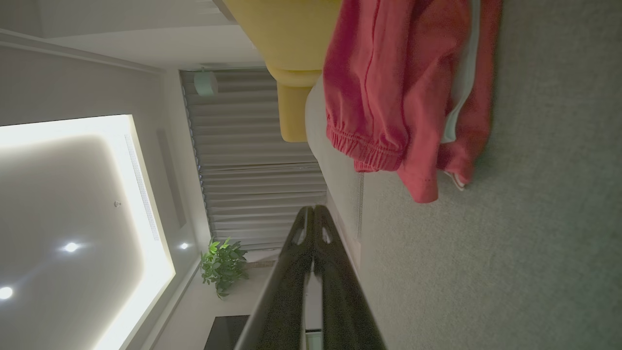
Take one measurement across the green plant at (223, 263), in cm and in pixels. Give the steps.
Actual size ≈ 75.9 cm
Edge pixels: (222, 243), (226, 295)
Apparent size = sqrt((226 - 222)^2 + (295 - 243)^2) = 52 px
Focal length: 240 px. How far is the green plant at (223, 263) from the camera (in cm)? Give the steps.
Distance = focal length * actual size / apparent size = 240 * 75.9 / 52 = 350.3 cm
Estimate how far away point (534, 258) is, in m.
0.114
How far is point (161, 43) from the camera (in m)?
1.882
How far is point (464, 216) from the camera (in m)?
0.156
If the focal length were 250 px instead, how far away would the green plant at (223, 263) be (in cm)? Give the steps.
Distance = focal length * actual size / apparent size = 250 * 75.9 / 52 = 364.9 cm
